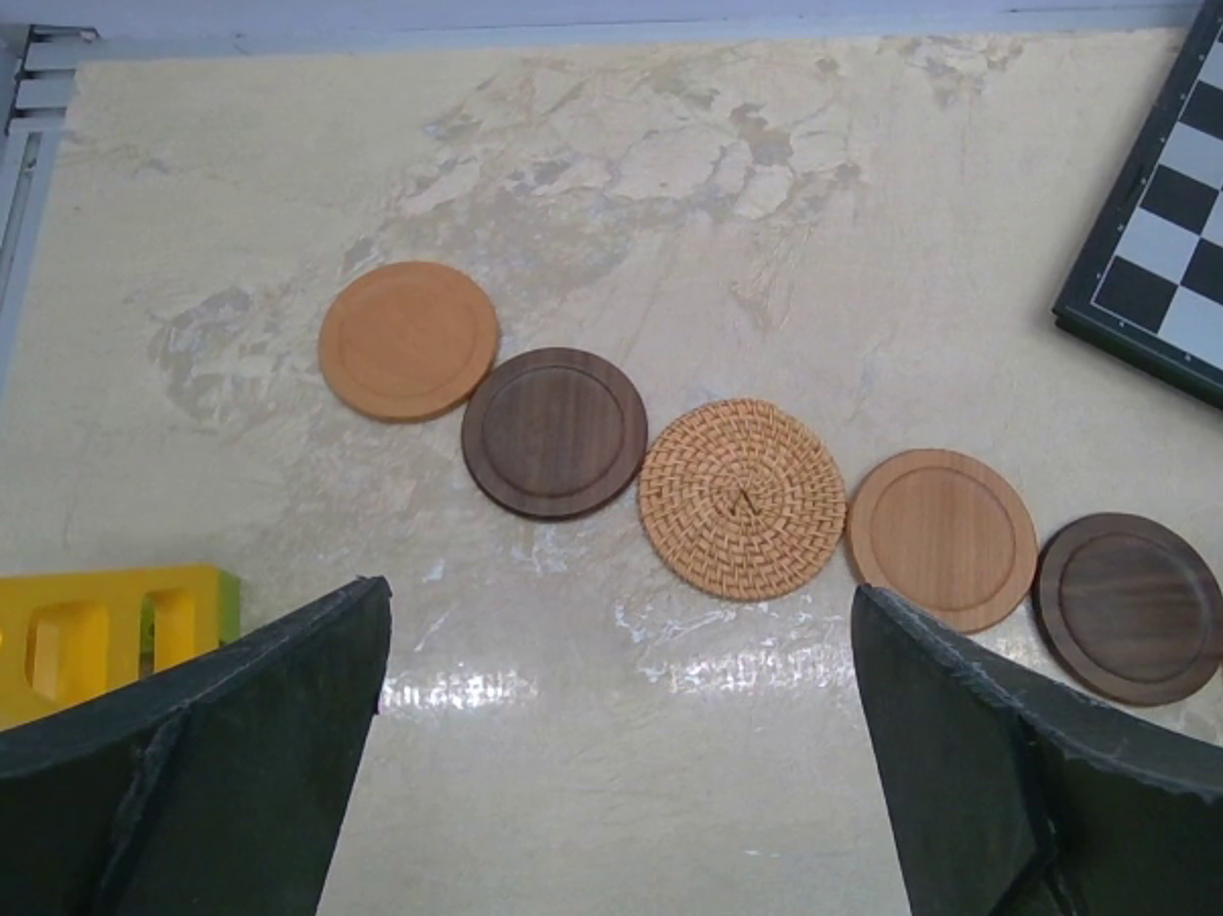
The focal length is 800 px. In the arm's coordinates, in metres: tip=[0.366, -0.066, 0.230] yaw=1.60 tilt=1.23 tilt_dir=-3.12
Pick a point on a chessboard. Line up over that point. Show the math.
Chessboard: at (1185, 281)
Spot straight below the gripper: (635, 711)
Offset right in the image: about 0.284 m
Offset up in the image: about 0.211 m
Image right, in the arm's axes = (cos(yaw), sin(yaw)) = (cos(1.60), sin(1.60)) = (-0.029, 1.000)
Image up, in the arm's axes = (-sin(yaw), cos(yaw)) = (-1.000, -0.029)
Move = offset right * image right + offset up * image up = 0.284 * (-0.029, 1.000) + 0.211 * (-1.000, -0.029) = (-0.219, 0.278) m
Target = tip + move = (0.366, -0.066) + (-0.219, 0.278) = (0.147, 0.212) m
Length of the move = sqrt((-0.219)^2 + 0.278^2) = 0.354 m
Lined up before moving (within 0.02 m)? 0.354 >= 0.02, so no
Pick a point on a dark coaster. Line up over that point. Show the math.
Dark coaster: at (1130, 608)
Spot straight below the gripper: (635, 711)
Offset right in the image: about 0.228 m
Offset up in the image: about 0.044 m
Image right, in the arm's axes = (cos(yaw), sin(yaw)) = (cos(1.60), sin(1.60)) = (-0.029, 1.000)
Image up, in the arm's axes = (-sin(yaw), cos(yaw)) = (-1.000, -0.029)
Move = offset right * image right + offset up * image up = 0.228 * (-0.029, 1.000) + 0.044 * (-1.000, -0.029) = (-0.051, 0.227) m
Target = tip + move = (0.366, -0.066) + (-0.051, 0.227) = (0.315, 0.161) m
Length of the move = sqrt((-0.051)^2 + 0.227^2) = 0.233 m
Lined up before moving (within 0.02 m)? 0.233 >= 0.02, so no
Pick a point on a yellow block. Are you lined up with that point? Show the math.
Yellow block: at (74, 646)
Spot straight below the gripper: (635, 711)
Offset right in the image: about -0.181 m
Offset up in the image: about 0.010 m
Image right, in the arm's axes = (cos(yaw), sin(yaw)) = (cos(1.60), sin(1.60)) = (-0.029, 1.000)
Image up, in the arm's axes = (-sin(yaw), cos(yaw)) = (-1.000, -0.029)
Move = offset right * image right + offset up * image up = -0.181 * (-0.029, 1.000) + 0.010 * (-1.000, -0.029) = (-0.005, -0.181) m
Target = tip + move = (0.366, -0.066) + (-0.005, -0.181) = (0.361, -0.247) m
Length of the move = sqrt((-0.005)^2 + (-0.181)^2) = 0.181 m
Lined up (within 0.02 m)? 0.181 >= 0.02, so no
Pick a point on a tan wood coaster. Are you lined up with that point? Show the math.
Tan wood coaster: at (409, 334)
Spot straight below the gripper: (635, 711)
Offset right in the image: about -0.116 m
Offset up in the image: about 0.181 m
Image right, in the arm's axes = (cos(yaw), sin(yaw)) = (cos(1.60), sin(1.60)) = (-0.029, 1.000)
Image up, in the arm's axes = (-sin(yaw), cos(yaw)) = (-1.000, -0.029)
Move = offset right * image right + offset up * image up = -0.116 * (-0.029, 1.000) + 0.181 * (-1.000, -0.029) = (-0.178, -0.121) m
Target = tip + move = (0.366, -0.066) + (-0.178, -0.121) = (0.188, -0.187) m
Length of the move = sqrt((-0.178)^2 + (-0.121)^2) = 0.215 m
Lined up (within 0.02 m)? 0.215 >= 0.02, so no
